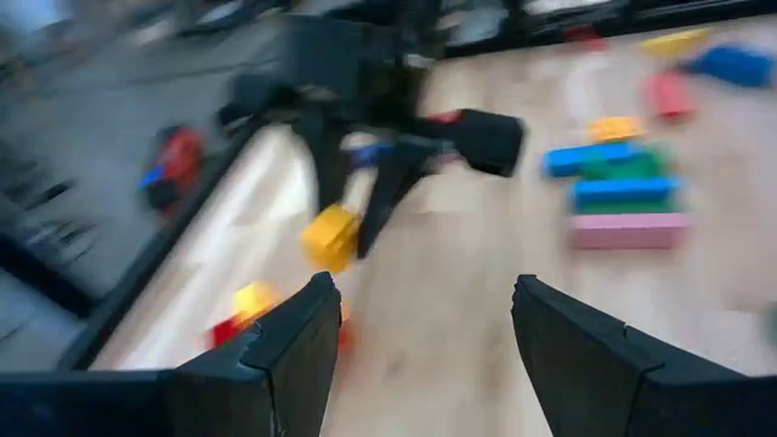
Q1. With the gripper camera fixed, should the green block seen at (651, 206) be shifted right or left to centre it horizontally?
A1. left

Q2. If the green block seen at (651, 206) were slid to the yellow cube seen at (255, 299), which way would it move in the image, down or up?
A2. down

Q3. which direction does the green block seen at (651, 206) need to be dragged to reach the yellow cube seen at (255, 299), right or left?
A3. left

